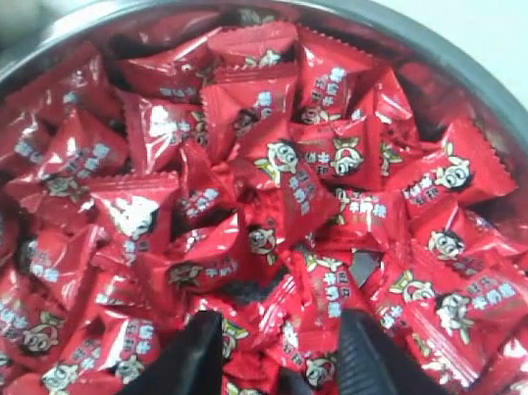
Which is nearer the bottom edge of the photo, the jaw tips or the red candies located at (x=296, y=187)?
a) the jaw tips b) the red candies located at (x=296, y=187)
a
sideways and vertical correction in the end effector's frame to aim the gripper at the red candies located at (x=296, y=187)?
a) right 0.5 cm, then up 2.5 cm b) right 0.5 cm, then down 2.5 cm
a
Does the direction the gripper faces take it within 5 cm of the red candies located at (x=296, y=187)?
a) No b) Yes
b
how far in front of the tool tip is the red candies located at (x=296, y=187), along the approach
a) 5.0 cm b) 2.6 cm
a
